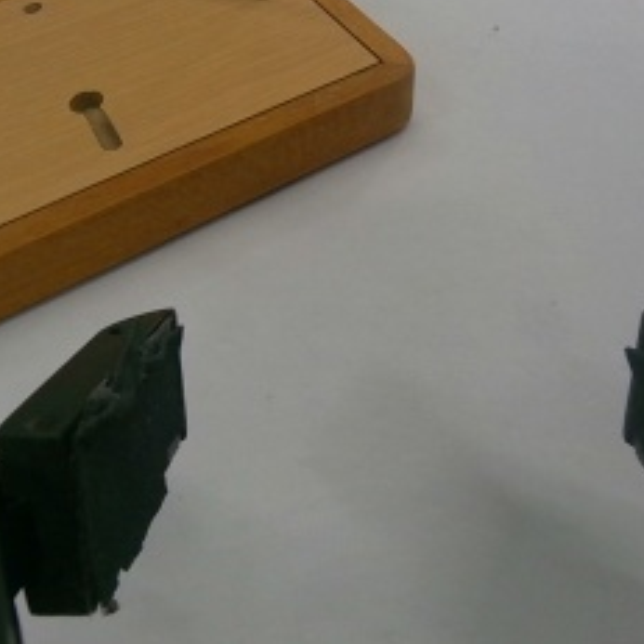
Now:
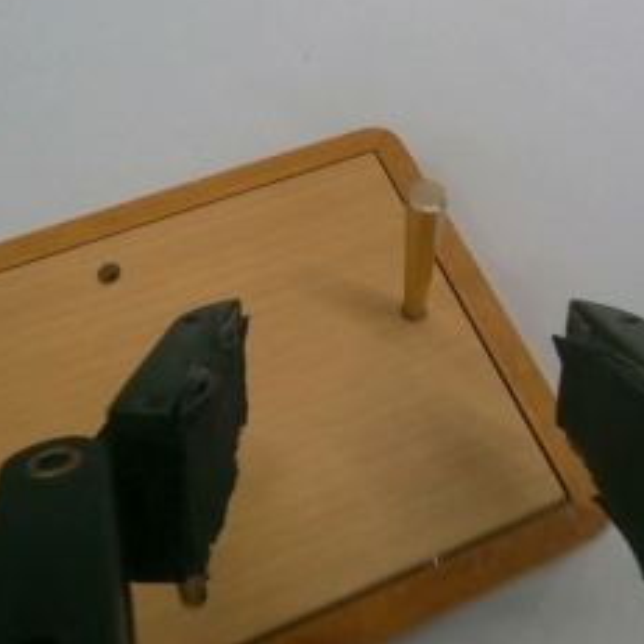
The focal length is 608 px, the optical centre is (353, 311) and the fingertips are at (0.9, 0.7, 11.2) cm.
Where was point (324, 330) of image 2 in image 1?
[196, 11]
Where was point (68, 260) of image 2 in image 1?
[0, 5]
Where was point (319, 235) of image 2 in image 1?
out of view
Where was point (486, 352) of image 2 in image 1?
[317, 5]
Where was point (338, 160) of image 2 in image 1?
out of view
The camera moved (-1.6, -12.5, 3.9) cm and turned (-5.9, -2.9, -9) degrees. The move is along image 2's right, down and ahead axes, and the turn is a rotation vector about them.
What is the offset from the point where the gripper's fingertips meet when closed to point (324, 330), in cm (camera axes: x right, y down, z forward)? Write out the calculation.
Same point in image 1: (196, 11)
Lens distortion: small
Without the rotation = (196, 11) rotated by (5.9, 2.9, 9) degrees = (276, -88)
Parallax in y = -88 - 330 = -418 px
Pixels from centre = -88 - 311 = -399 px
Depth = (focal length * move down - pixels from centre * move ahead) / parallax = (608 * (-12.5) - (-399) * 3.9) / (-418) = (-7600 - (-1556.1)) / (-418) = -6043.9 / (-418) = 14.5 cm
Right of the camera = (x - centre x) * depth / focal length = (324 - 353) * 14.5 / 608 = -0.7 cm
Down from the camera = (y - centre y) * depth / focal length = (330 - 311) * 14.5 / 608 = 0.5 cm
Offset = (right, down, depth) - fingertips = (-0.7, 0.5, 14.5) - (0.9, 0.7, 11.2) = (-1.6, -0.2, 3.3) cm
Between the fingers? no
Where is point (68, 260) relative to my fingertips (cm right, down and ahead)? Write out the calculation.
Same point in image 1: (0, 5)
Lens distortion: small
Without the rotation = (0, 5) rotated by (5.9, 2.9, 9) degrees = (77, -121)
Parallax in y = -121 - 260 = -381 px
Pixels from centre = -121 - 311 = -432 px
Depth = (focal length * move down - pixels from centre * move ahead) / parallax = (608 * (-12.5) - (-432) * 3.9) / (-381) = (-7600 - (-1684.8)) / (-381) = -5915.2 / (-381) = 15.5 cm
Right of the camera = (x - centre x) * depth / focal length = (68 - 353) * 15.5 / 608 = -7.3 cm
Down from the camera = (y - centre y) * depth / focal length = (260 - 311) * 15.5 / 608 = -1.3 cm
Offset = (right, down, depth) - fingertips = (-7.3, -1.3, 15.5) - (0.9, 0.7, 11.2) = (-8.2, -2.0, 4.3) cm
Between the fingers? no
